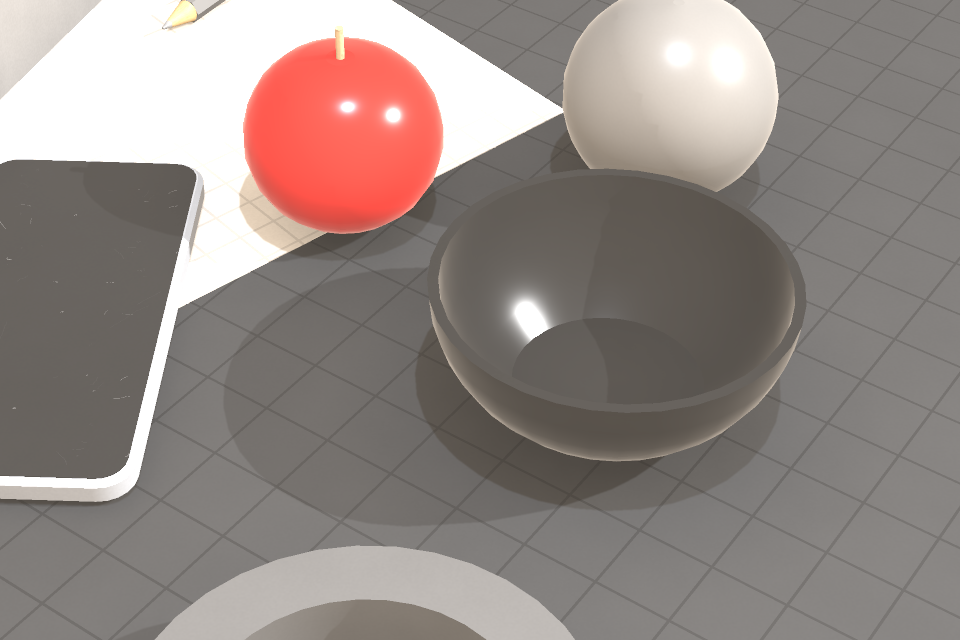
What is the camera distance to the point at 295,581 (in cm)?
43.1

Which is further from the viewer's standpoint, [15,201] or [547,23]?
[547,23]

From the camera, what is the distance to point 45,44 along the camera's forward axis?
0.64 metres

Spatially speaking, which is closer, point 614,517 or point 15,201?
point 614,517

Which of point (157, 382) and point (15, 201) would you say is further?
point (15, 201)

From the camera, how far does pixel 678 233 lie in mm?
529

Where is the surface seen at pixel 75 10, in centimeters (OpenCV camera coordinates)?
(-14.4, -11.0, 65.3)

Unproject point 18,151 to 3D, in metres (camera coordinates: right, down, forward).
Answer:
(-0.151, -0.055, 0.598)

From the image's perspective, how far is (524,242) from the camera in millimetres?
529

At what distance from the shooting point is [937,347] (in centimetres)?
53.4

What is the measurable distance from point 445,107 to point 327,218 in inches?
3.68

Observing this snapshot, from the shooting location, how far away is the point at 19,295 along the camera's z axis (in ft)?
1.74

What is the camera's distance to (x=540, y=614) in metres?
0.42

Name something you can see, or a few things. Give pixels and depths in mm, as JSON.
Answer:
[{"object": "ball", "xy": [671, 91], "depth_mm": 537}]

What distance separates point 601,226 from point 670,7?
7.0 cm

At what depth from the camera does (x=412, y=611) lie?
428 millimetres

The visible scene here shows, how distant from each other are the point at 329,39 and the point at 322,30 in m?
0.10

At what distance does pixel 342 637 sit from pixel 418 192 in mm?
163
